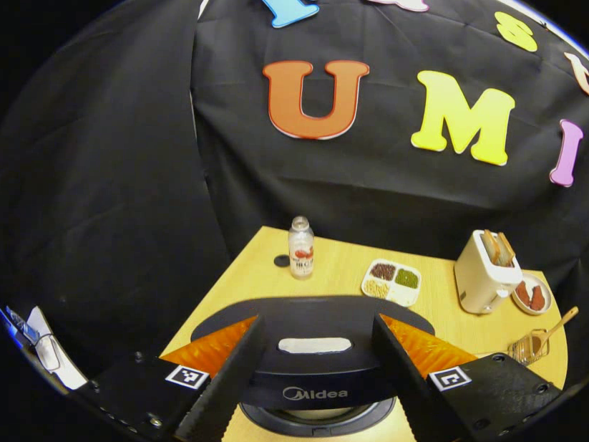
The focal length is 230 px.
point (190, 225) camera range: 78.3 centimetres
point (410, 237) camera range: 70.9 centimetres
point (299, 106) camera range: 60.4 centimetres
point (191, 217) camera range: 78.0 centimetres
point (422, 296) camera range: 48.7 centimetres
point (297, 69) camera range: 53.7 centimetres
